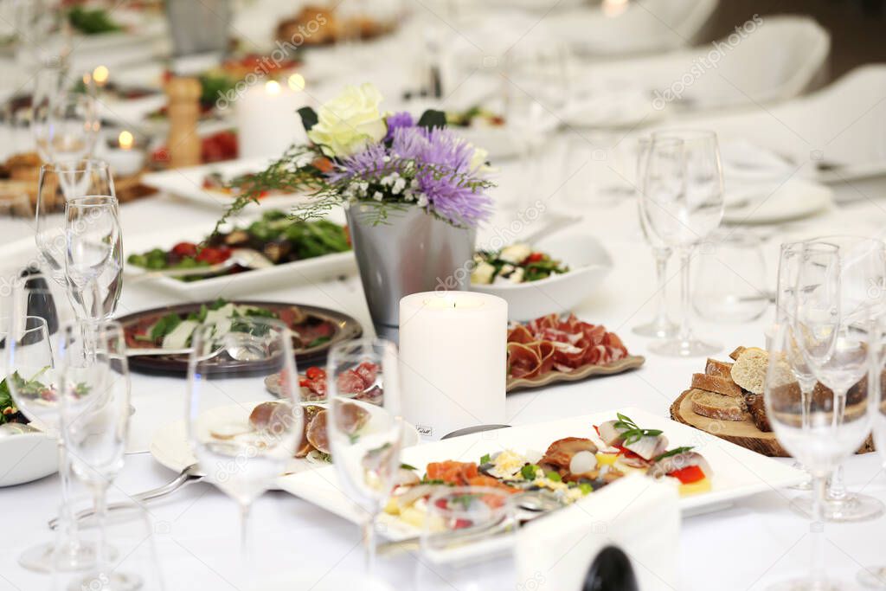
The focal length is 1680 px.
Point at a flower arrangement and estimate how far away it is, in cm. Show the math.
Position in the image: (378, 163)
Endpoints: (248, 177), (487, 172)
Span in pixels = sqrt((487 - 248)^2 + (177 - 172)^2) = 239 px
Real span ≈ 19.8 cm
Depth = focal length * real span / span in pixels = 1680 * 19.8 / 239 = 139.2 cm
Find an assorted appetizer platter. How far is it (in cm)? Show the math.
Position in the image: (565, 465)
Endpoints: (279, 482), (799, 472)
Span in pixels = sqrt((799 - 279)^2 + (482 - 472)^2) = 520 px
Real span ≈ 34.9 cm
Depth = focal length * real span / span in pixels = 1680 * 34.9 / 520 = 112.8 cm
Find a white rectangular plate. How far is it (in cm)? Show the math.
Position in the image: (540, 436)
Endpoints: (281, 478), (799, 472)
Span in pixels = sqrt((799 - 281)^2 + (478 - 472)^2) = 518 px
Real span ≈ 35.1 cm
Depth = focal length * real span / span in pixels = 1680 * 35.1 / 518 = 113.8 cm
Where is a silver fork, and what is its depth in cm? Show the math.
Position in the image: (145, 495)
Endpoints: (49, 527), (204, 474)
Span in pixels = sqrt((204 - 49)^2 + (527 - 474)^2) = 164 px
Real span ≈ 11.2 cm
Depth = focal length * real span / span in pixels = 1680 * 11.2 / 164 = 114.7 cm
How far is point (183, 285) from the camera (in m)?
1.58
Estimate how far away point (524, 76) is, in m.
2.00
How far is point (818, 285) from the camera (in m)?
1.13
